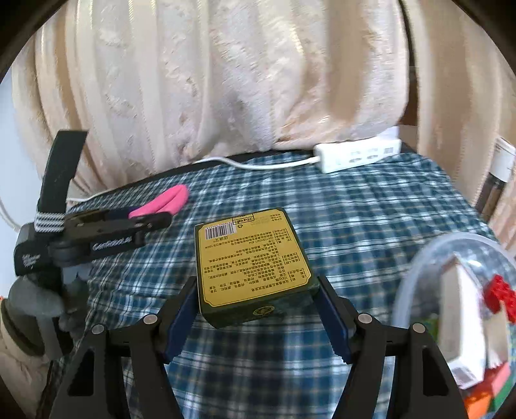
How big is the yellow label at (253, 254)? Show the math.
True span ≈ 5.8 cm
Edge pixels: (200, 268), (297, 244)
Span in pixels = √((297 - 200)² + (268 - 244)²) = 100 px
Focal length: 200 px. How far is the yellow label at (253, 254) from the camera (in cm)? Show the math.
Distance from the camera = focal length · true span / span in pixels = 200 · 5.8 / 100 = 11.6 cm
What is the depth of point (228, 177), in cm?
36.4
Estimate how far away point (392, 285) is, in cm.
14.8
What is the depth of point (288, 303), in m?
0.105
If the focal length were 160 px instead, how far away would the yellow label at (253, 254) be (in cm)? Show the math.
Distance from the camera = focal length · true span / span in pixels = 160 · 5.8 / 100 = 9.3 cm
